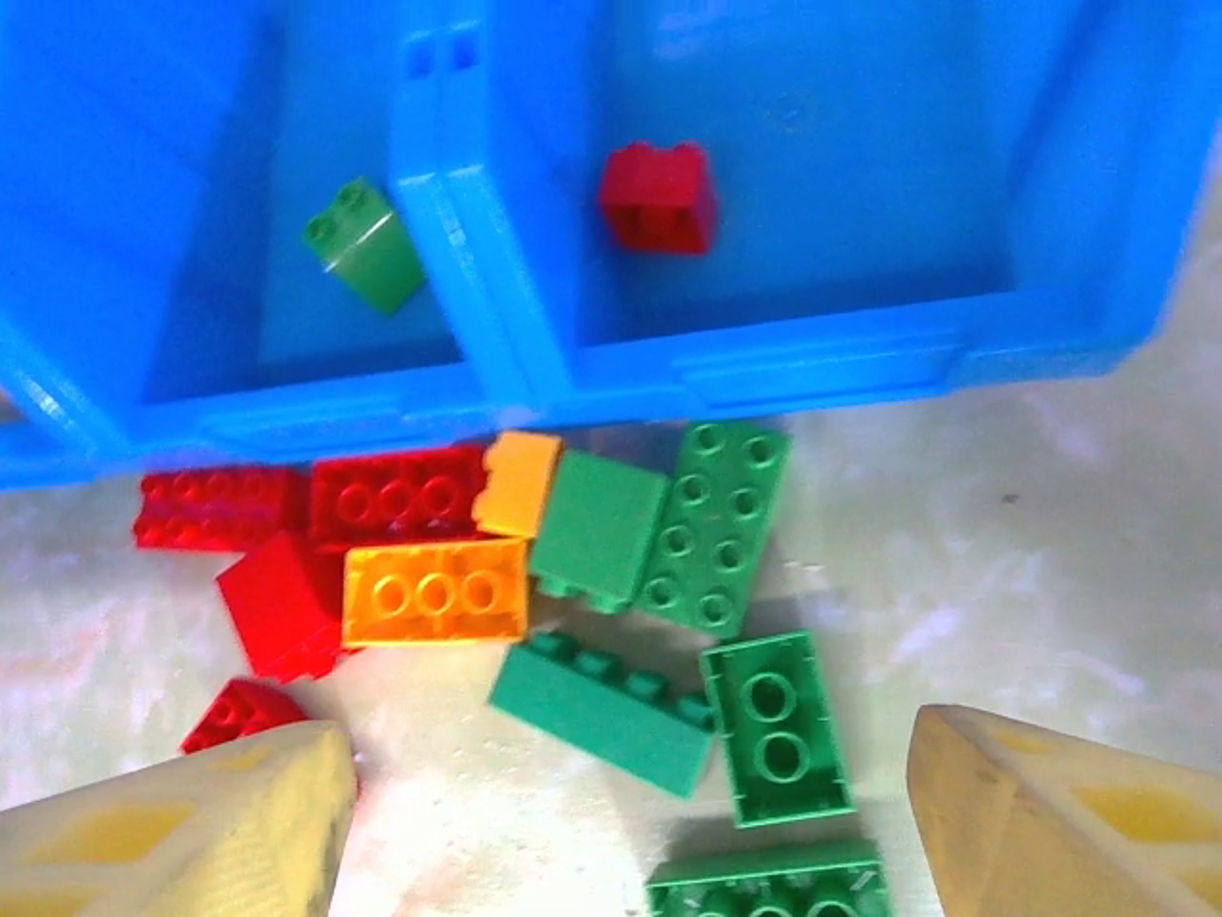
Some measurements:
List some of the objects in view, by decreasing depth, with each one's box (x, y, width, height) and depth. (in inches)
1. red toy brick: [134, 466, 175, 86]; 10.5 in
2. green toy brick: [304, 178, 120, 137]; 10.4 in
3. red toy brick: [179, 678, 130, 77]; 9.9 in
4. red toy brick: [309, 445, 178, 107]; 9.9 in
5. red toy brick: [218, 533, 133, 149]; 9.5 in
6. blue plastic bin: [0, 0, 1222, 485]; 9.5 in
7. orange toy brick: [344, 539, 183, 107]; 9.3 in
8. red toy brick: [598, 141, 118, 113]; 9.2 in
9. orange toy brick: [474, 430, 89, 109]; 9.0 in
10. green toy brick: [636, 422, 153, 216]; 8.7 in
11. green toy brick: [529, 449, 139, 164]; 8.6 in
12. green toy brick: [489, 632, 225, 165]; 8.2 in
13. green toy brick: [701, 630, 152, 197]; 8.2 in

